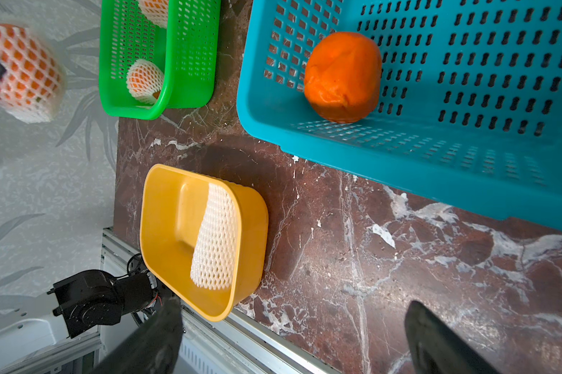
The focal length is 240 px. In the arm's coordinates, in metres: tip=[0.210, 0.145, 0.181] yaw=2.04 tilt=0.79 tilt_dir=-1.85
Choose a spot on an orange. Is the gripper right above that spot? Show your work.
Orange: at (343, 66)
Going straight down, the gripper lands at: (400, 234)
Error right in the image ~ -0.025 m
Error up in the image ~ 0.135 m
Image right, in the arm's axes = (cos(yaw), sin(yaw)) = (cos(2.04), sin(2.04)) = (-0.452, 0.892)
Image up, in the arm's axes = (-sin(yaw), cos(yaw)) = (-0.892, -0.452)
Move = error right * image right + error up * image up = -0.025 * (-0.452, 0.892) + 0.135 * (-0.892, -0.452) = (-0.109, -0.083) m
Target = tip + move = (0.210, 0.145) + (-0.109, -0.083) = (0.101, 0.062) m
Length of the move = sqrt((-0.109)**2 + (-0.083)**2) = 0.137 m
Lined up (within 0.02 m)? 0.137 >= 0.02, so no
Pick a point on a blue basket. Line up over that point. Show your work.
Blue basket: at (504, 129)
Going straight down, the gripper lands at: (400, 234)
Error right in the image ~ 0.078 m
Error up in the image ~ 0.087 m
Image right, in the arm's axes = (cos(yaw), sin(yaw)) = (cos(2.04), sin(2.04)) = (-0.452, 0.892)
Image up, in the arm's axes = (-sin(yaw), cos(yaw)) = (-0.892, -0.452)
Move = error right * image right + error up * image up = 0.078 * (-0.452, 0.892) + 0.087 * (-0.892, -0.452) = (-0.113, 0.030) m
Target = tip + move = (0.210, 0.145) + (-0.113, 0.030) = (0.097, 0.175) m
Length of the move = sqrt((-0.113)**2 + 0.030**2) = 0.117 m
Lined up before moving (within 0.02 m)? 0.117 >= 0.02, so no
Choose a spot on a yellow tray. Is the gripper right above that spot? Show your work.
Yellow tray: at (175, 190)
Going straight down, the gripper lands at: (400, 234)
Error right in the image ~ -0.370 m
Error up in the image ~ 0.031 m
Image right, in the arm's axes = (cos(yaw), sin(yaw)) = (cos(2.04), sin(2.04)) = (-0.452, 0.892)
Image up, in the arm's axes = (-sin(yaw), cos(yaw)) = (-0.892, -0.452)
Move = error right * image right + error up * image up = -0.370 * (-0.452, 0.892) + 0.031 * (-0.892, -0.452) = (0.140, -0.344) m
Target = tip + move = (0.210, 0.145) + (0.140, -0.344) = (0.350, -0.199) m
Length of the move = sqrt(0.140**2 + (-0.344)**2) = 0.371 m
Lined up (within 0.02 m)? 0.371 >= 0.02, so no
